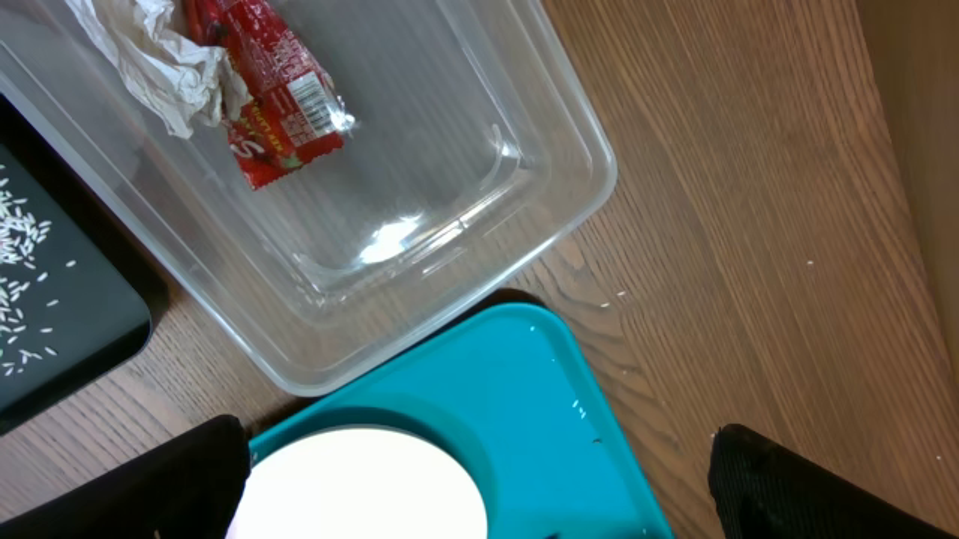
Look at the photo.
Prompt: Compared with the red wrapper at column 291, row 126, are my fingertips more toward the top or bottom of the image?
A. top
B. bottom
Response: B.

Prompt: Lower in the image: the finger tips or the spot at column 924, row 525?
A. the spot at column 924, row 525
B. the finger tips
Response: A.

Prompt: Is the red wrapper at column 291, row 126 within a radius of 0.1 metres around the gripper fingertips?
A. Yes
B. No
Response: B.

